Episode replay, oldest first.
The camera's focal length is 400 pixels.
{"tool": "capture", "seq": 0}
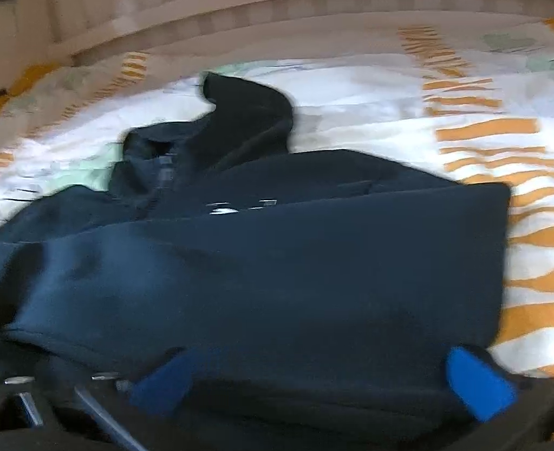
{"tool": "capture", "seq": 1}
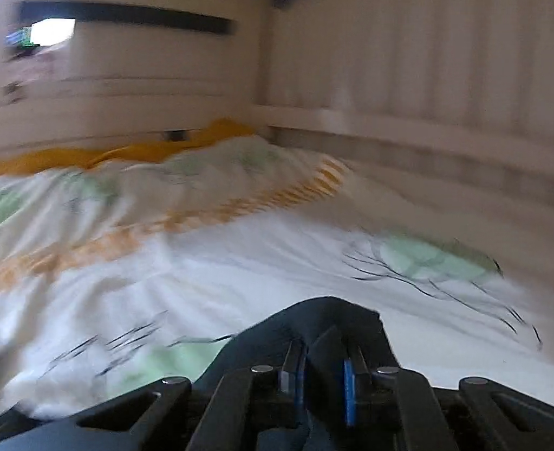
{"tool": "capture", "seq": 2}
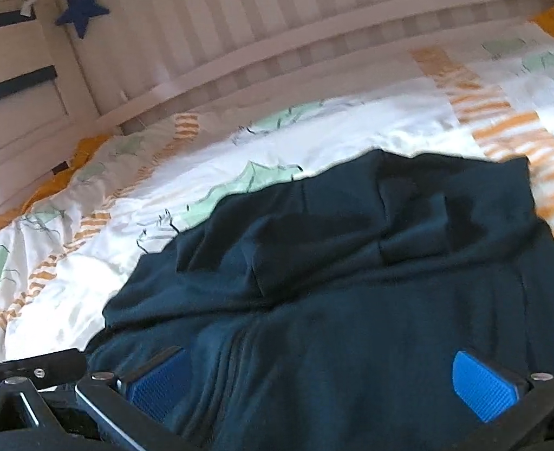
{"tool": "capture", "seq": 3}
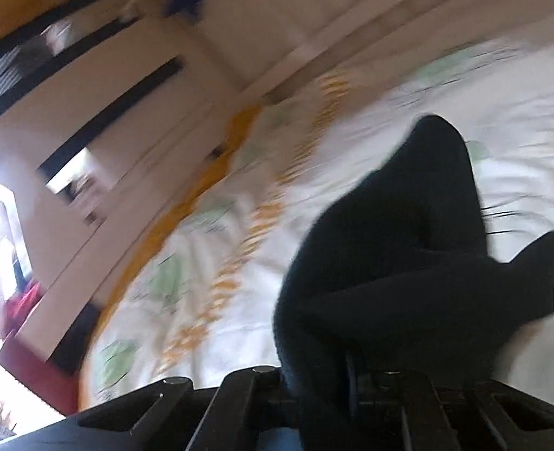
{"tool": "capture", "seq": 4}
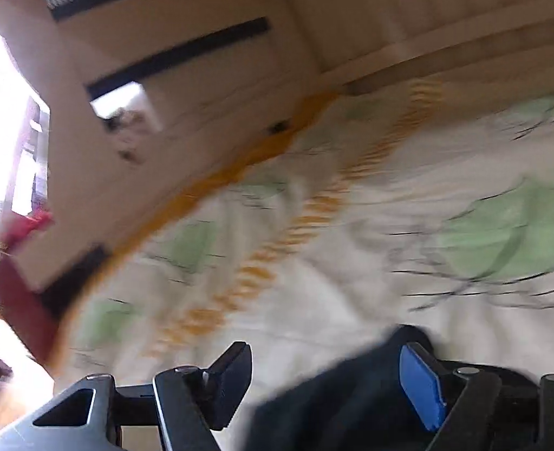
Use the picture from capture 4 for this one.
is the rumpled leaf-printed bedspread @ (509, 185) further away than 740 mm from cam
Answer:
no
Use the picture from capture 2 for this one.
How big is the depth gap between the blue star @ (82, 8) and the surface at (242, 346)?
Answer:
1050 mm.
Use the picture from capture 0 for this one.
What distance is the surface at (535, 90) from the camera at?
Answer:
It's roughly 418 mm from the lens.
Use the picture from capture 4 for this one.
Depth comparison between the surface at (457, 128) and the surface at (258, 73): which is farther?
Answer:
The surface at (258, 73) is more distant.
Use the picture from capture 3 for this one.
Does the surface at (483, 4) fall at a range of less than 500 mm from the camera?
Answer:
no
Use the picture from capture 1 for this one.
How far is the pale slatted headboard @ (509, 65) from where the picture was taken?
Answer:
It's 807 mm away.
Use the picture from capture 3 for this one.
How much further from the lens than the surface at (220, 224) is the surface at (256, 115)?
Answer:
by 483 mm
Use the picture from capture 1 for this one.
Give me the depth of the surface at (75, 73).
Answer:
About 944 mm from the camera.
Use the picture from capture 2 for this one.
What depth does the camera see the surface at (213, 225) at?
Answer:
Approximately 435 mm.
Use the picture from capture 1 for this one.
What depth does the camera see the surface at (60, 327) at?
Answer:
Its depth is about 392 mm.
